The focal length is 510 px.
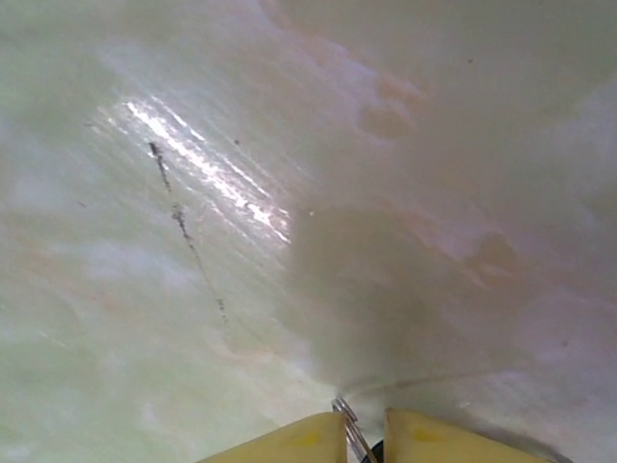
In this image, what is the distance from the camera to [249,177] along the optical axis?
86 mm

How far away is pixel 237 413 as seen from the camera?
11.2 cm

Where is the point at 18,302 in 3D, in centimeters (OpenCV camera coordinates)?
(-6.0, 1.5, 11.1)

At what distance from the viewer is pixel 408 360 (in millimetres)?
95

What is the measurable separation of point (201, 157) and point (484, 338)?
2.30 inches

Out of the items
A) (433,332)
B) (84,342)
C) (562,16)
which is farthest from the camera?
(84,342)

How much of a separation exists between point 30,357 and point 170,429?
1.36 inches

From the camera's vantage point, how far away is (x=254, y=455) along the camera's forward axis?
74 mm

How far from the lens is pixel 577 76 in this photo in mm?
67

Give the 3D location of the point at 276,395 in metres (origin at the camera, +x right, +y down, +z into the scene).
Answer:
(-0.006, 0.034, 0.107)

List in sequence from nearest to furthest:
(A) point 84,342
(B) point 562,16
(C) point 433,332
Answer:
(B) point 562,16, (C) point 433,332, (A) point 84,342

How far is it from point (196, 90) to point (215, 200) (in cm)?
1.9

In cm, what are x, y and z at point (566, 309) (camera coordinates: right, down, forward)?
(4.4, 1.3, 8.3)

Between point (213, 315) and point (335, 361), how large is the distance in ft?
0.08

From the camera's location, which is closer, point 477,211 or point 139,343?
point 477,211

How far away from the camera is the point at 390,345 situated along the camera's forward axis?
0.10 meters

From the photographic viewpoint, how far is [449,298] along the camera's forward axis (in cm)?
8.7

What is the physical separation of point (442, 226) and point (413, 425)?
0.110 ft

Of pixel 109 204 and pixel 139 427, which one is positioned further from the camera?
pixel 139 427

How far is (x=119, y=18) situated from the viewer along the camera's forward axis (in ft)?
0.26

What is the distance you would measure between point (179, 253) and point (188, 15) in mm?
41

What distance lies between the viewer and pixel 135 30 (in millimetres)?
79

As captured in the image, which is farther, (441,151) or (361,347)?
(361,347)
